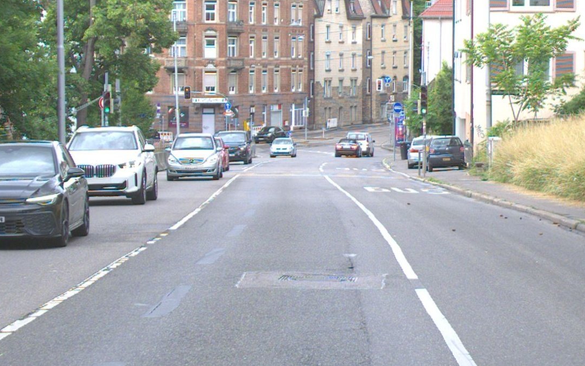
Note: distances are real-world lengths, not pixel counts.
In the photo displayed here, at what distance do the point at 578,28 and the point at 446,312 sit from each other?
169 feet

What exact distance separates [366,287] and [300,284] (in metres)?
0.68

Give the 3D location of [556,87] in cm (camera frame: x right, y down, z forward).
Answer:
(935, -337, 6525)

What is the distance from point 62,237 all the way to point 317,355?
47.8 feet

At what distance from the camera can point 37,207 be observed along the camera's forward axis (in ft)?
80.8

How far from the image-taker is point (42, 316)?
49.8 feet

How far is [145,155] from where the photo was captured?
40384mm

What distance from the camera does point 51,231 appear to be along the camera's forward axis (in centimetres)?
2480

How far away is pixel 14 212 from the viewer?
24628 millimetres

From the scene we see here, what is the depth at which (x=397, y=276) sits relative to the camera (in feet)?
62.5

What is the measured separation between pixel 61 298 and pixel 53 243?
334 inches

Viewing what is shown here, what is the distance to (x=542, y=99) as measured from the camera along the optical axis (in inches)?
2638

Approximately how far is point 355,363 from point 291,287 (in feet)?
18.7

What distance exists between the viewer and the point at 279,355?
12593 mm

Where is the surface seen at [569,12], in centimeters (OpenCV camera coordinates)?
(1092, -670, 7261)

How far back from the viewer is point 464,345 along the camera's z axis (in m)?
13.1

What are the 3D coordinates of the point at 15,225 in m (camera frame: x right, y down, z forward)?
(-3.69, 0.57, 24.79)
